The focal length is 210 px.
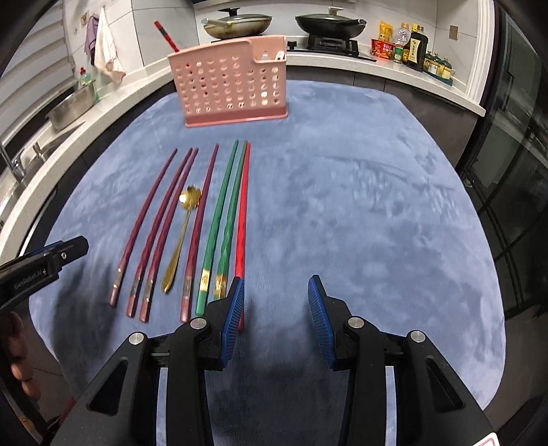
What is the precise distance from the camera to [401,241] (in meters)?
0.18

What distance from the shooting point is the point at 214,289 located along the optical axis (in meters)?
0.17

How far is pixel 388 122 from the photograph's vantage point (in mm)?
326

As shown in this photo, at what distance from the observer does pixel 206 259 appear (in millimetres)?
181

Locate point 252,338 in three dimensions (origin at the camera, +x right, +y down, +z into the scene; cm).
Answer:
(-1.7, 8.0, 14.4)

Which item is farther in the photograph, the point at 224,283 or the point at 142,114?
the point at 142,114

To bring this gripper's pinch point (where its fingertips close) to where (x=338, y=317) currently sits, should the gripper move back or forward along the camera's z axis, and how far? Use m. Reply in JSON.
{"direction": "back", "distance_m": 0.045}

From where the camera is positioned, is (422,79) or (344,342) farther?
(422,79)

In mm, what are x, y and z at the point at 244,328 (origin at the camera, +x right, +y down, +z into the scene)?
(-24, 74, 148)

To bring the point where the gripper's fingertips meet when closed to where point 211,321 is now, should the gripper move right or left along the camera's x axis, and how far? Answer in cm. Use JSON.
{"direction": "left", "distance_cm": 2.9}

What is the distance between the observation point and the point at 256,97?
0.29m

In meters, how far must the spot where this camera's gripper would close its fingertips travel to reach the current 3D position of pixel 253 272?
0.05

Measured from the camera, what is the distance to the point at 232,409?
0.11 m

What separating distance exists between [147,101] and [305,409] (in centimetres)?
80.9

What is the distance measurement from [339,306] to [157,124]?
471 millimetres

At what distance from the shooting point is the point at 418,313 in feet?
0.47

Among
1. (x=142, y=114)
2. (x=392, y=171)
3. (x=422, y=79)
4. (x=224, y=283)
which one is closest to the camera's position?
(x=224, y=283)

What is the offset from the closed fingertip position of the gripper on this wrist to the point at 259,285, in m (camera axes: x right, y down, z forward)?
(-0.014, 0.008, 0.039)

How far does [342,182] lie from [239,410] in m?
0.24

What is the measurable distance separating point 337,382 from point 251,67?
38.1 cm

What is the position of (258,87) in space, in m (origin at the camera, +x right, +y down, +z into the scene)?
(-0.027, -0.223, 0.276)

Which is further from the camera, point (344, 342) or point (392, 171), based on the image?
point (392, 171)

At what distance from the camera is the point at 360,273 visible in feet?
0.55

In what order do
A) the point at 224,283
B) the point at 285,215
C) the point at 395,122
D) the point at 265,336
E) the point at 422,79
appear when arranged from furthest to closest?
1. the point at 422,79
2. the point at 395,122
3. the point at 285,215
4. the point at 224,283
5. the point at 265,336

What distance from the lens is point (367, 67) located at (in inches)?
20.37

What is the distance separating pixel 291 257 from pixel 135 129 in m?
0.46

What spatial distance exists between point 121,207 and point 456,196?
46.4 cm
